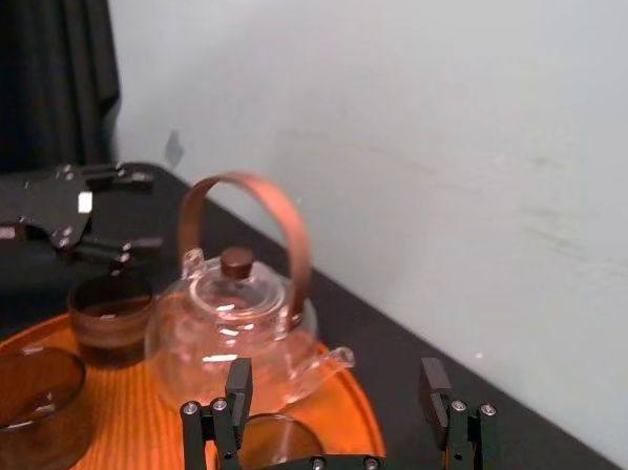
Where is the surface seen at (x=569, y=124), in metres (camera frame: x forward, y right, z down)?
(0.328, 0.205, -0.089)

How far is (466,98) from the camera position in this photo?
38.4cm

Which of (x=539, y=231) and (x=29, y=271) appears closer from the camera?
(x=539, y=231)

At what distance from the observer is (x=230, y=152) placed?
680mm

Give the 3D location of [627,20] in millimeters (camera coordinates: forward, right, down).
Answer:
(291, 222, -152)

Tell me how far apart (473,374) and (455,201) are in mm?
178

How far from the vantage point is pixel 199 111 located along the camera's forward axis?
72.4cm

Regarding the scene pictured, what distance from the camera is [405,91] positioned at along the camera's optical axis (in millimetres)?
428

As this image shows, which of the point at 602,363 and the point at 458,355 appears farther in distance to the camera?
the point at 458,355

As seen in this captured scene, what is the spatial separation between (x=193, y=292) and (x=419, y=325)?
272 mm

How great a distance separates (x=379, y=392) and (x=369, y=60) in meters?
0.346

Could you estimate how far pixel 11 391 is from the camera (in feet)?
0.960

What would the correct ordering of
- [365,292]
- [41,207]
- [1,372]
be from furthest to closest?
[365,292] → [41,207] → [1,372]

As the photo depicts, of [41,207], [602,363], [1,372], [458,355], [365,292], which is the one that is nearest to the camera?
[1,372]

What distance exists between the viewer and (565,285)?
35.5 centimetres

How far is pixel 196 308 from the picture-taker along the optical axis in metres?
0.314

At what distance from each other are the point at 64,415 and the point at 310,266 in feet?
0.591

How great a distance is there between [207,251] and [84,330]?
239 mm

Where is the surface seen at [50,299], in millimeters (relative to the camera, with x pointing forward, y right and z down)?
(430, -274, 67)

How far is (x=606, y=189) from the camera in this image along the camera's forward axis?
12.56 inches

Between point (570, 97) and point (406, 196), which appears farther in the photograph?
point (406, 196)

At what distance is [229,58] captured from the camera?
0.629 meters
